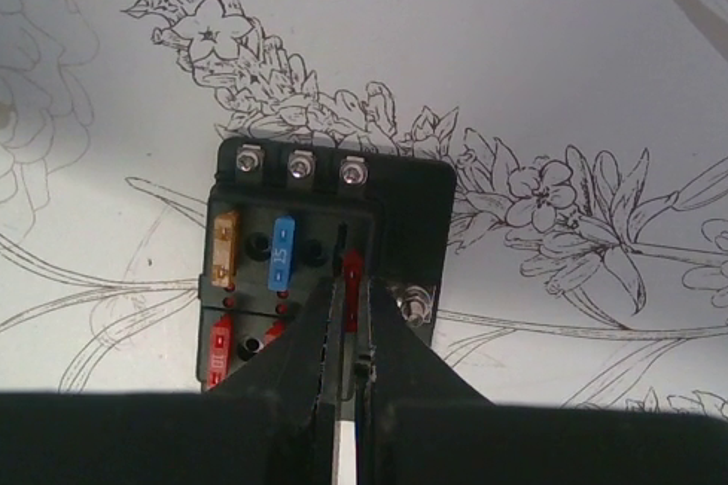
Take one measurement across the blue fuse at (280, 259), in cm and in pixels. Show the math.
Real size ~ 2.1 cm
Edges: (278, 291), (285, 215)
Size in pixels = sqrt((285 - 278)**2 + (291 - 215)**2) = 76 px
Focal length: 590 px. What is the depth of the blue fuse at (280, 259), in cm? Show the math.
Depth = focal length * real size / size in pixels = 590 * 2.1 / 76 = 16.3 cm
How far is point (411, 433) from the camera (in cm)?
4.1
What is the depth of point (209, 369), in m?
0.171
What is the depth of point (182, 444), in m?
0.032
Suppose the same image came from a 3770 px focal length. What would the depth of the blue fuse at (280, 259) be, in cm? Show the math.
Depth = focal length * real size / size in pixels = 3770 * 2.1 / 76 = 104.2 cm
